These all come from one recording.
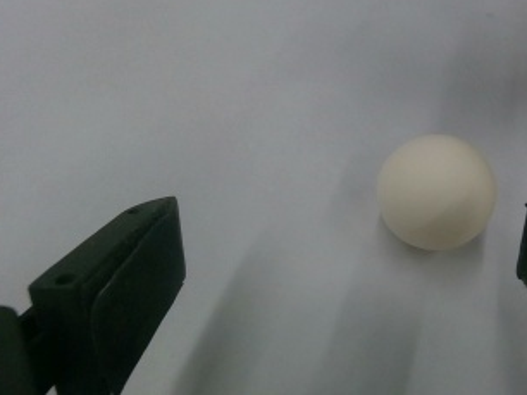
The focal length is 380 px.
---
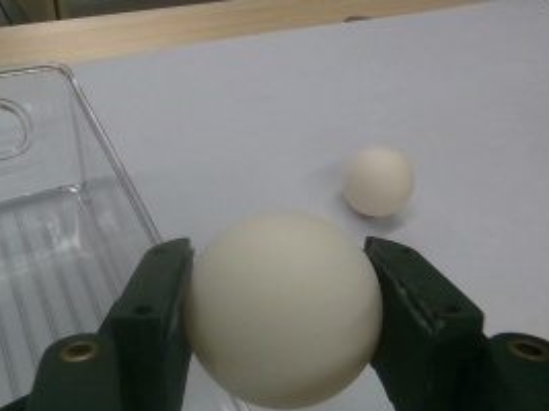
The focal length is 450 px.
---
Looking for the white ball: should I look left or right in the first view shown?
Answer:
right
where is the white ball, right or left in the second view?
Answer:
right
